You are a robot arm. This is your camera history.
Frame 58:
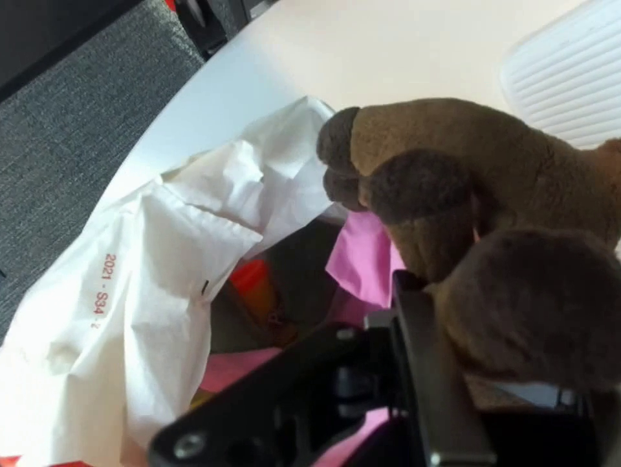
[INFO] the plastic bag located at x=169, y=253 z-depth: 8.6 inches
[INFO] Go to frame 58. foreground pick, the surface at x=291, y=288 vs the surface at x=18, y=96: The surface at x=291, y=288
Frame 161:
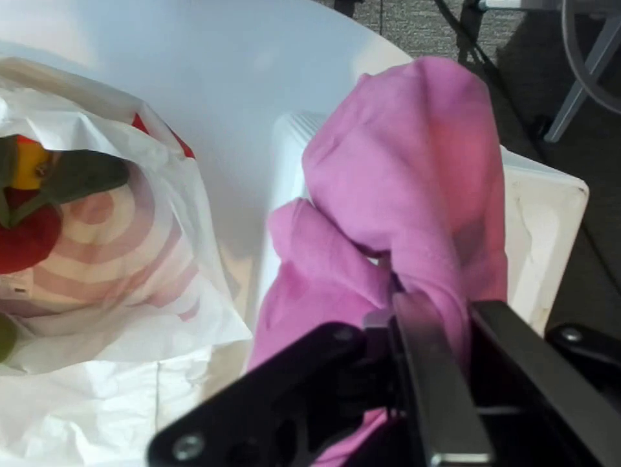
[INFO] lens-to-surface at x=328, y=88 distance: 20.3 inches
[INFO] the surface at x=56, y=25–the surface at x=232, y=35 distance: 6.4 inches
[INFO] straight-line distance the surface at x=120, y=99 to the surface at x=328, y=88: 8.4 inches
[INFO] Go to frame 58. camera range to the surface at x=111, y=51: 44.7 inches
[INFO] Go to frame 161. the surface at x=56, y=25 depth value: 18.3 inches
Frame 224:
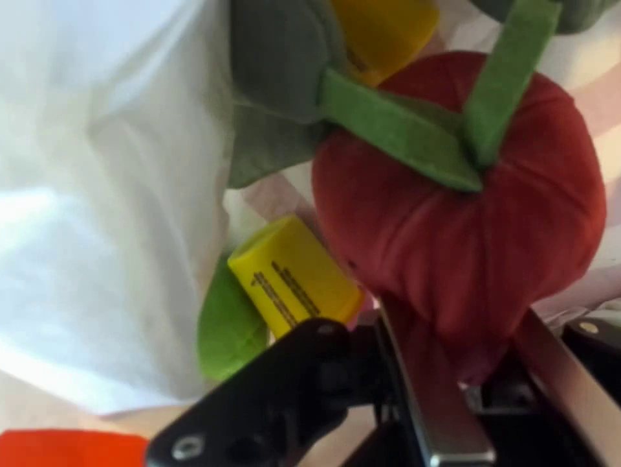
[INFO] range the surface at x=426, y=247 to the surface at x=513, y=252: 0.7 inches
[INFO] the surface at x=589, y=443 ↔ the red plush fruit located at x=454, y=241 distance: 1.8 inches
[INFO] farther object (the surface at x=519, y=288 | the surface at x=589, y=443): The surface at x=519, y=288
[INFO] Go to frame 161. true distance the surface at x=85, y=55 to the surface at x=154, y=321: 10.9 inches
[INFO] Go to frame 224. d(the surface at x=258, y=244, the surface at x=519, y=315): 5.3 inches
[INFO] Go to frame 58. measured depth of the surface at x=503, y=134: 5.3 inches
